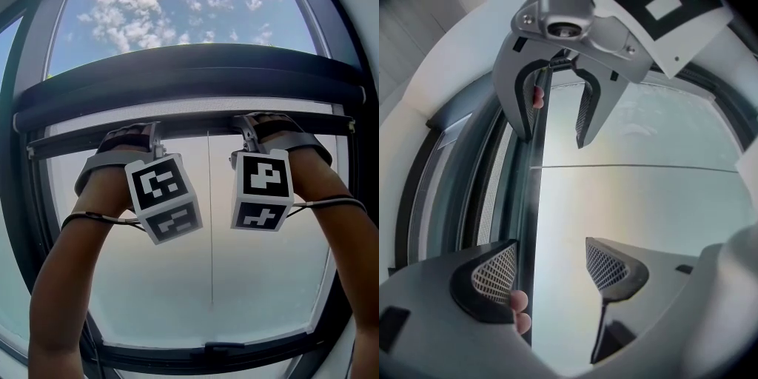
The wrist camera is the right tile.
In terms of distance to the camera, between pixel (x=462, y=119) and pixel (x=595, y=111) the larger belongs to pixel (x=462, y=119).
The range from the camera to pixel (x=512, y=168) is 99 mm.
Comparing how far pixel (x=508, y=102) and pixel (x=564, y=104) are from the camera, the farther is pixel (x=564, y=104).
